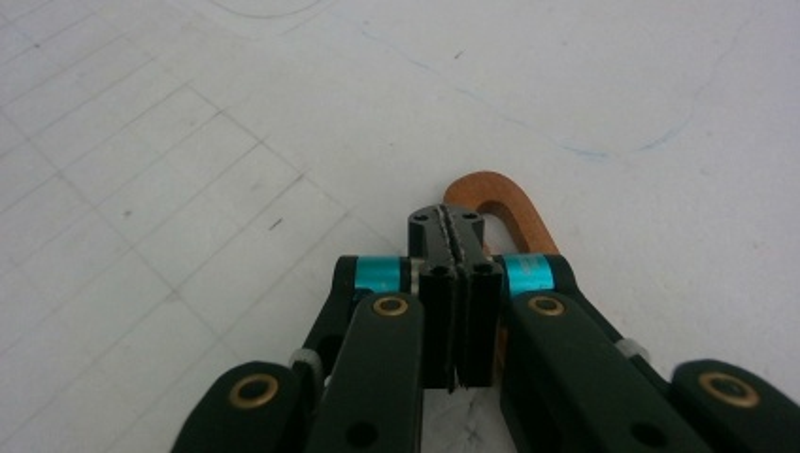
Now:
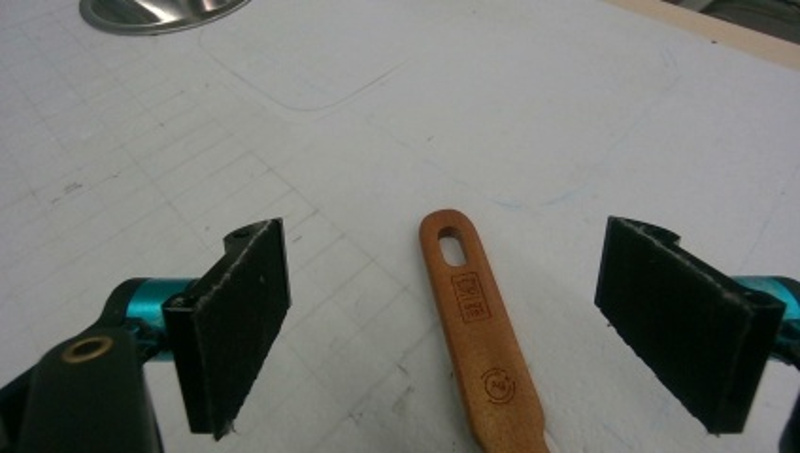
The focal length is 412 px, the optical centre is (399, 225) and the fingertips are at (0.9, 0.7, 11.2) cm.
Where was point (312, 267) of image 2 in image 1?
[302, 270]
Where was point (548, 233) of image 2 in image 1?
[653, 193]
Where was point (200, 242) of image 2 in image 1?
[119, 236]
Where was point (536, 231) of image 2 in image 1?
[636, 191]
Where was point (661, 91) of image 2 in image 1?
out of view
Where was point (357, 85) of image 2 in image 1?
out of view
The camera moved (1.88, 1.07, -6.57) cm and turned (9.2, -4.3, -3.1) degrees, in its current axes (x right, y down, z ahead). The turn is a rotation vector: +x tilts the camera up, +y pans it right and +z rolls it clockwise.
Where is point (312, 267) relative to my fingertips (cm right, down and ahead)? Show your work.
Match in image 1: (302, 270)
Lens distortion: small
With the camera's turn undone = (302, 270) rotated by (-9.2, 4.3, 3.1) degrees = (328, 333)
Shift in y = 333 - 267 = 66 px
Pixels from centre = 333 - 225 = 108 px
Depth = (focal length * move down - pixels from centre * move ahead) / shift = (412 * 1.07 - 108 * (-6.57)) / 66 = (440.84 - (-709.56)) / 66 = 1150.4 / 66 = 17.4 cm
Right of the camera = (x - centre x) * depth / focal length = (312 - 399) * 17.4 / 412 = -3.7 cm
Down from the camera = (y - centre y) * depth / focal length = (267 - 225) * 17.4 / 412 = 1.8 cm
Offset = (right, down, depth) - fingertips = (-3.7, 1.8, 17.4) - (0.9, 0.7, 11.2) = (-4.6, 1.1, 6.2) cm
Between the fingers? no
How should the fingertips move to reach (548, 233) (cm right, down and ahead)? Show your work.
Match in image 1: (653, 193)
Lens distortion: small
With the camera's turn undone = (653, 193) rotated by (-9.2, 4.3, 3.1) degrees = (698, 275)
Shift in x = 698 - 548 = 150 px
Pixels from centre = 698 - 399 = 299 px
Depth = (focal length * move right - pixels from centre * move ahead) / shift = (412 * 1.88 - 299 * (-6.57)) / 150 = (774.56 - (-1964.43)) / 150 = 2738.99 / 150 = 18.3 cm
Right of the camera = (x - centre x) * depth / focal length = (548 - 399) * 18.3 / 412 = 6.6 cm
Down from the camera = (y - centre y) * depth / focal length = (233 - 225) * 18.3 / 412 = 0.4 cm
Offset = (right, down, depth) - fingertips = (6.6, 0.4, 18.3) - (0.9, 0.7, 11.2) = (5.7, -0.3, 7.1) cm
Between the fingers? no
